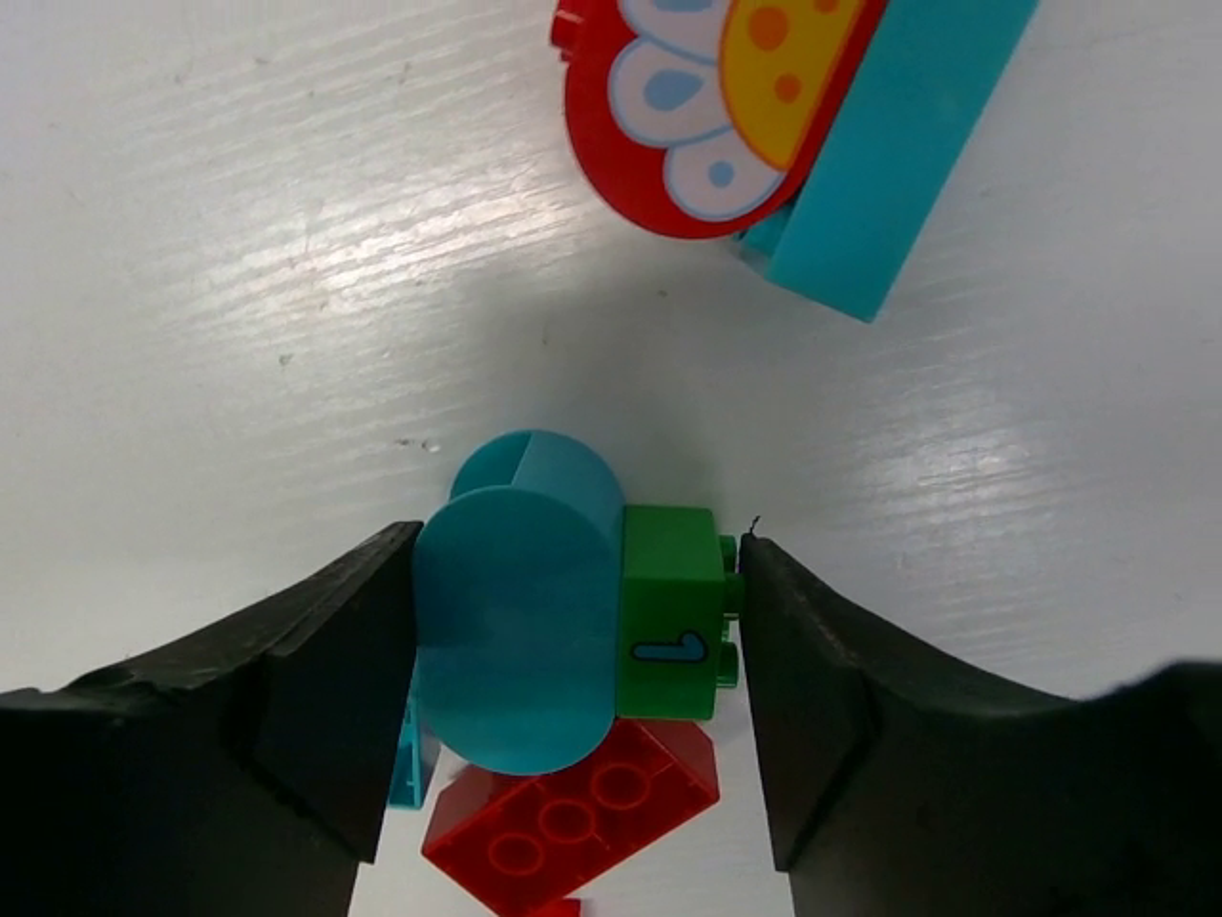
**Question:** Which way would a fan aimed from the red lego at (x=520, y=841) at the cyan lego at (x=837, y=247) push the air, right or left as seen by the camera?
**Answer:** right

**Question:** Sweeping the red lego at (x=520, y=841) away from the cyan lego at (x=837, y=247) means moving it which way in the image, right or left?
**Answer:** left

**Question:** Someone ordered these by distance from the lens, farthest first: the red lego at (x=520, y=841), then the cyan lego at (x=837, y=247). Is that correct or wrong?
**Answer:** correct

